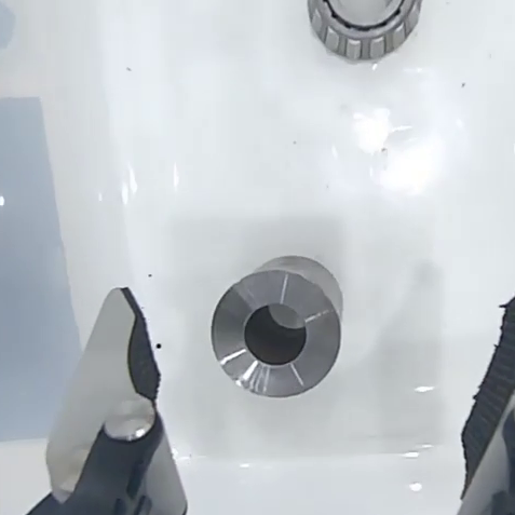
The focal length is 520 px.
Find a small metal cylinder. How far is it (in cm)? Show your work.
Position in the image: (275, 326)
Endpoints: (212, 326), (340, 326)
Size in pixels = 340 - 212 = 128 px
Actual size ≈ 3.8 cm
Distance = focal length × actual size / size in pixels = 520 × 3.8 / 128 = 15.4 cm
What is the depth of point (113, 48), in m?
0.188
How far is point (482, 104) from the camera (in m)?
0.180
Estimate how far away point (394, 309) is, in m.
0.194
